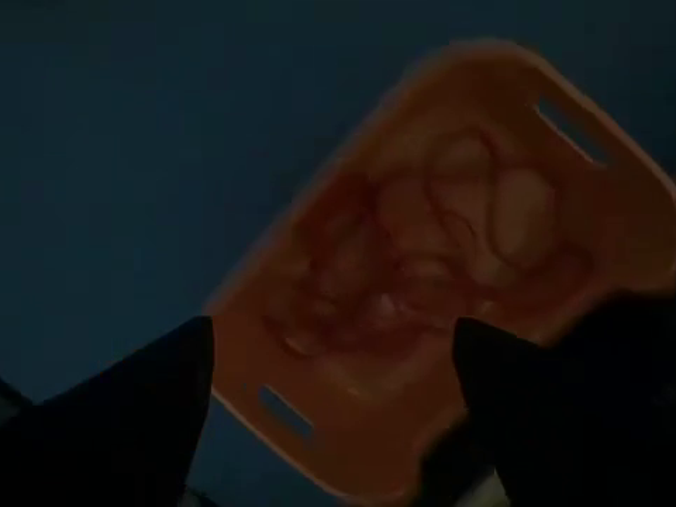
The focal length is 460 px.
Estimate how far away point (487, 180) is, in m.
0.187
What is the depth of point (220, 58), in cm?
19.5
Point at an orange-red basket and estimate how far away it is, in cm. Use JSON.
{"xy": [573, 268], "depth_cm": 17.3}
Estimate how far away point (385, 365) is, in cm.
21.3
